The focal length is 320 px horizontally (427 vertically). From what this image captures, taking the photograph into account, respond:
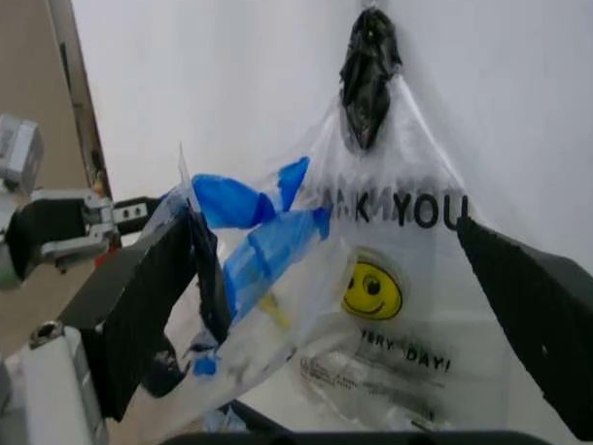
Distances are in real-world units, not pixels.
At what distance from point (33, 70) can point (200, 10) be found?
1.728m

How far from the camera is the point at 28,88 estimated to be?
5.409ft

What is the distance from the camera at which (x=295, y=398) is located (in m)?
0.626

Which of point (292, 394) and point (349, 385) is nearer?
point (349, 385)

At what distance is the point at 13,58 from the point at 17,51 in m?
0.037

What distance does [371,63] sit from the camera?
371 millimetres

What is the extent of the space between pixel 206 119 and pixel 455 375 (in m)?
0.504

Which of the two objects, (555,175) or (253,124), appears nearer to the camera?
(555,175)

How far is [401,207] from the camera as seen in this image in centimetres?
37.3

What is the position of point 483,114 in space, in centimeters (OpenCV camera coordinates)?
(20.7, -9.0, 35.0)

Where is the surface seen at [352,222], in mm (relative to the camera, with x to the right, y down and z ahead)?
(73, 0, 413)

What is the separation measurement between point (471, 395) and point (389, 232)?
0.167m

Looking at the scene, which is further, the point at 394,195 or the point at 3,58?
the point at 3,58

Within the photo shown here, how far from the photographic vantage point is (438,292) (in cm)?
36.4

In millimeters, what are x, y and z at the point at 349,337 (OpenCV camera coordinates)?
(74, 120, 441)

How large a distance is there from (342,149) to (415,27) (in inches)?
5.30

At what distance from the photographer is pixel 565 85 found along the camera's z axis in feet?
1.013

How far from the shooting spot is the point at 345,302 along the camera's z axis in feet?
1.427

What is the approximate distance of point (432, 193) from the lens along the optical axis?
354mm

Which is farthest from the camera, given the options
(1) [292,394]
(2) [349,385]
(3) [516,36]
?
(1) [292,394]

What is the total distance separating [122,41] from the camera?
676 mm

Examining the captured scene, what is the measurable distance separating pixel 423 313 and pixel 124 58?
70.8cm

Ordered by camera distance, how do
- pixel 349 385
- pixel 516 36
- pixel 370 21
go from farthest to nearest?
pixel 349 385 → pixel 370 21 → pixel 516 36
